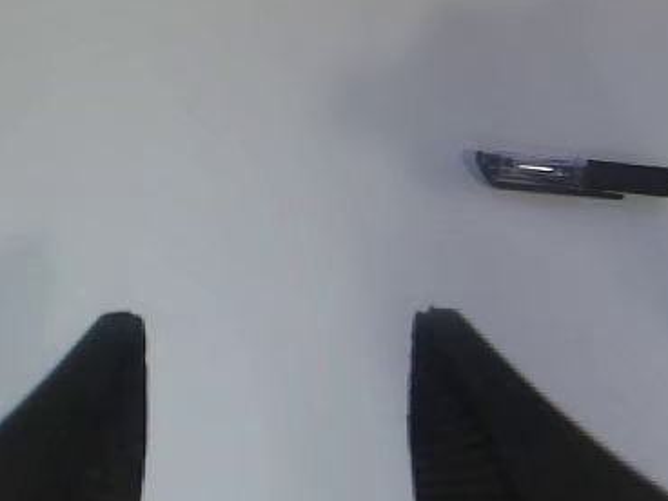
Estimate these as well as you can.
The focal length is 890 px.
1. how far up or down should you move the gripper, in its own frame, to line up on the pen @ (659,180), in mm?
Down: 54 mm.
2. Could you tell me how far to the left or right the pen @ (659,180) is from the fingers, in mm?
Right: 136 mm.
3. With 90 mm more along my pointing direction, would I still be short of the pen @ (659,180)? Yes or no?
Yes.
